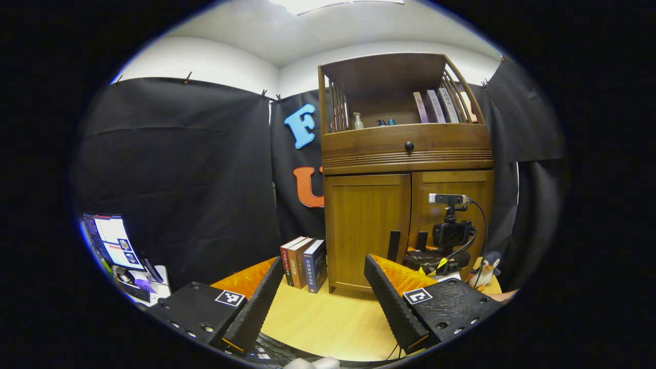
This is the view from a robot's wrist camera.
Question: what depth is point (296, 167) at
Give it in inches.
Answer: About 43.9 in.

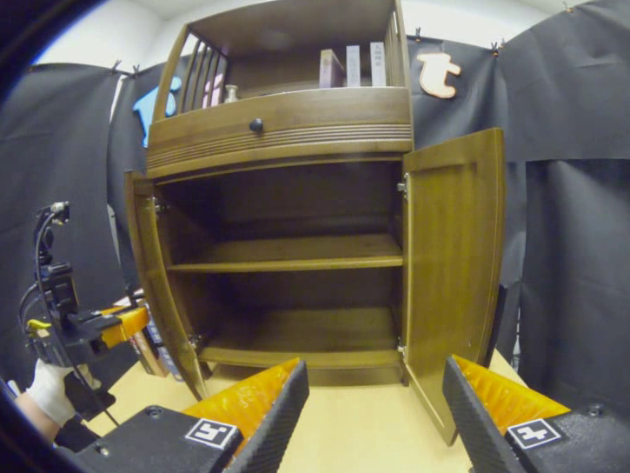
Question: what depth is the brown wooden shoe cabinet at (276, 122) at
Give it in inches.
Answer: About 18.7 in.

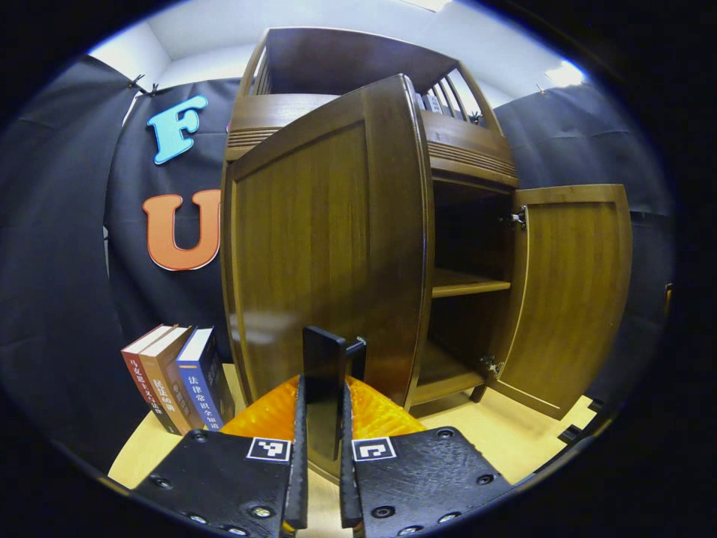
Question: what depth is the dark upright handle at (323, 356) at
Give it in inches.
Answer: About 4.6 in.

